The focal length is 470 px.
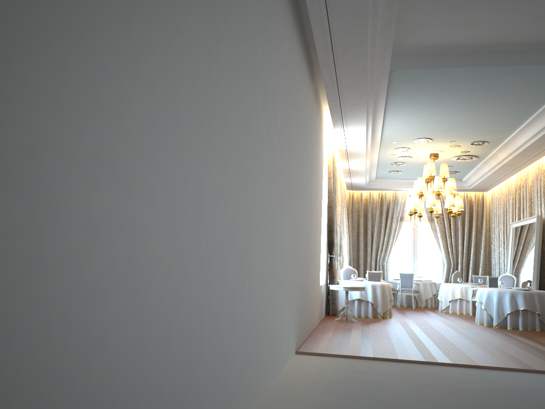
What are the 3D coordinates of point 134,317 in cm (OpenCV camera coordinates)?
(-55, 45, 188)

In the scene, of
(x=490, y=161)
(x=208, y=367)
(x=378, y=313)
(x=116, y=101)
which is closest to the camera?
(x=116, y=101)

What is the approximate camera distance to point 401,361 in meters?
6.18

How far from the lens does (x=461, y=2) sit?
599 centimetres

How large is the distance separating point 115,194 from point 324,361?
490 cm

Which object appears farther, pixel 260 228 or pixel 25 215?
pixel 260 228

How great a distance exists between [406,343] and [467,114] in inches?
190

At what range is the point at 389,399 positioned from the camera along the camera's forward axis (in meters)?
4.40

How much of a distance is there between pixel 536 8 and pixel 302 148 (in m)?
3.50

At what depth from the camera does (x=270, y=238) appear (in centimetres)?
456

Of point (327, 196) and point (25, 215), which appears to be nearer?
point (25, 215)

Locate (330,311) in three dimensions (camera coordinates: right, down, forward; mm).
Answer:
(1391, 2571, 11372)

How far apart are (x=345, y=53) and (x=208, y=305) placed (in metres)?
4.74

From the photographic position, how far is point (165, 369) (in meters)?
2.18

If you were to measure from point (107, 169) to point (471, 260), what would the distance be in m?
16.9

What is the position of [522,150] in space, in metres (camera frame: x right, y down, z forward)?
(5.84, -1.26, 11.04)

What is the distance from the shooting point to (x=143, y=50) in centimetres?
192

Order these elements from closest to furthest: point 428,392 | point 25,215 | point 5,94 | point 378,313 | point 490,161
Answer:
point 5,94 → point 25,215 → point 428,392 → point 378,313 → point 490,161

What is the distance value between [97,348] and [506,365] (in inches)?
234

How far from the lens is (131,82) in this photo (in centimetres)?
182

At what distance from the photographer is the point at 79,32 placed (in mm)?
1484

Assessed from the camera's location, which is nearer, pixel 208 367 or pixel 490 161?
pixel 208 367

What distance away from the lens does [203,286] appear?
2677mm
